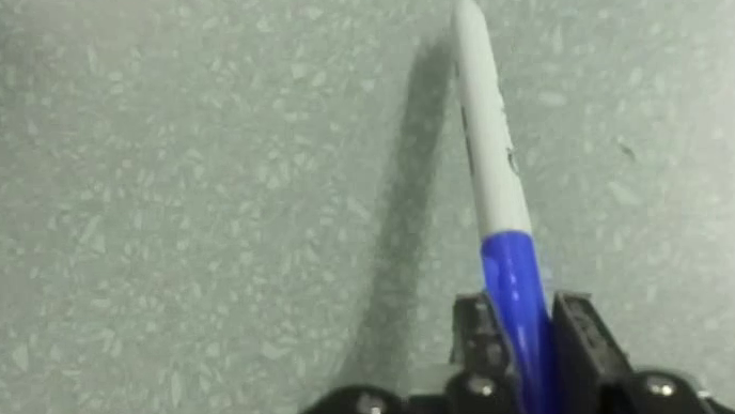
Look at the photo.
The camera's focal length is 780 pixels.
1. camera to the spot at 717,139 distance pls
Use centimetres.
22.8 centimetres.
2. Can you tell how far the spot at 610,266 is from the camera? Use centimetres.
22.3 centimetres.
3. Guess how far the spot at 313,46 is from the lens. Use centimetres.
24.9 centimetres.
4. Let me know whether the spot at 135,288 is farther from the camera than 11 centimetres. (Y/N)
Y.
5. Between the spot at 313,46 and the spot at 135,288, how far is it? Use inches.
3.6 inches.
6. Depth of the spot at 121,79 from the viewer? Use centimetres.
25.4 centimetres.
